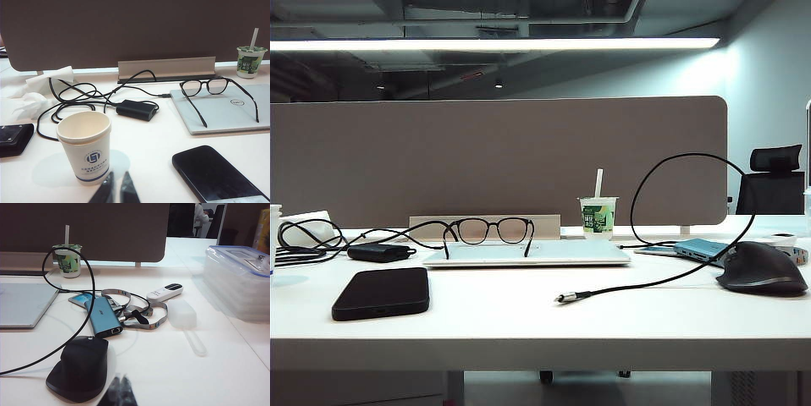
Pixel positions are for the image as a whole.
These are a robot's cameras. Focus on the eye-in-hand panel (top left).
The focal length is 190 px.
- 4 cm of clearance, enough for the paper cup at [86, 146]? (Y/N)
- N
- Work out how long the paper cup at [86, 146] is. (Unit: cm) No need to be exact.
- It measures roughly 11 cm.
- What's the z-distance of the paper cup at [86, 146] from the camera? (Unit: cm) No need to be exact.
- Roughly 25 cm.
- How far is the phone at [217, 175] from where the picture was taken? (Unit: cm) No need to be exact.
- 29 cm.
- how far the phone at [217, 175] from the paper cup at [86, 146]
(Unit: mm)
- Roughly 196 mm in a straight line.
